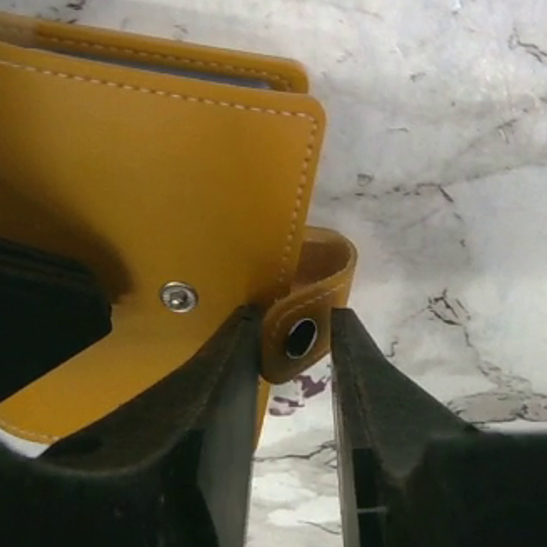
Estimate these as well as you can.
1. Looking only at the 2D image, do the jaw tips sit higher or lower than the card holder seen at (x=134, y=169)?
The jaw tips are lower in the 2D image.
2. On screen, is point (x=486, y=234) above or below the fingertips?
In the frame, point (x=486, y=234) is above the fingertips.
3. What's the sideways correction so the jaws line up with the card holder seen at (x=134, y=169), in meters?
0.032 m to the left, roughly.
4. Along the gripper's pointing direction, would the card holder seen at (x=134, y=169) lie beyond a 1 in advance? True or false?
False
